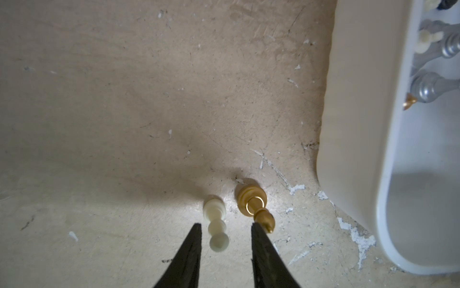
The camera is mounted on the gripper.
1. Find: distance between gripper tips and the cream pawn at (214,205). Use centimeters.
Close to 3.7 cm.
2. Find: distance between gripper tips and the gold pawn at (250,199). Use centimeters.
Close to 3.8 cm.
